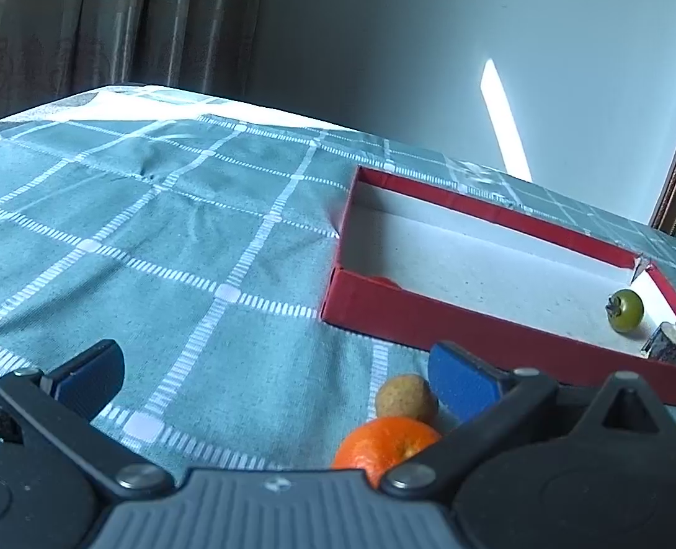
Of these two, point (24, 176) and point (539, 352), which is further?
point (24, 176)

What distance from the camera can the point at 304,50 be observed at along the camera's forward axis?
1.192m

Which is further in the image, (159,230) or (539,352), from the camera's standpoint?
(159,230)

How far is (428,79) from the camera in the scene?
112.5cm

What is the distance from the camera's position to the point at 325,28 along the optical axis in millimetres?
1149

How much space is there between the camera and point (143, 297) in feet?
0.734

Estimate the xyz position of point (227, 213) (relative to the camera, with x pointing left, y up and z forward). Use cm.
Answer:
(8.0, 4.4, 32.7)

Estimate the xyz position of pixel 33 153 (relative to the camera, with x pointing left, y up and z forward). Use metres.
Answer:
(0.258, 0.100, 0.323)

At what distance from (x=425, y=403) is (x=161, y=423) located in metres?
0.106

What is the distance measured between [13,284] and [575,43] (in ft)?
4.018

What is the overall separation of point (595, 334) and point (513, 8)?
0.994m

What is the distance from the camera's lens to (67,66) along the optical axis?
2.311ft

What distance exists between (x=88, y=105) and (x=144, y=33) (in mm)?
511

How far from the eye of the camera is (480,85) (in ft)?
3.554

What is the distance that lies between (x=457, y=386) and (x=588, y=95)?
3.781 feet

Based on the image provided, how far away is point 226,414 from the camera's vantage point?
179 mm

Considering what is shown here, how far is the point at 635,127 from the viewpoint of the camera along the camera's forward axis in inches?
37.83

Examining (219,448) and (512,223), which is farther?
(512,223)

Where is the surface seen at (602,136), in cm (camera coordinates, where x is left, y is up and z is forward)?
(-69.1, 33.1, 100.9)

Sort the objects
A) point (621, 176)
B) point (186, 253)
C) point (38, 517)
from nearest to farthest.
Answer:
point (38, 517), point (186, 253), point (621, 176)

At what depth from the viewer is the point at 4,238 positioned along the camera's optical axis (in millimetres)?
223

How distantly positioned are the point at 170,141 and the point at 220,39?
2.865ft

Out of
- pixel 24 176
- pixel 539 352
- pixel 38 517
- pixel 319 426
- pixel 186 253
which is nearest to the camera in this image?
pixel 38 517
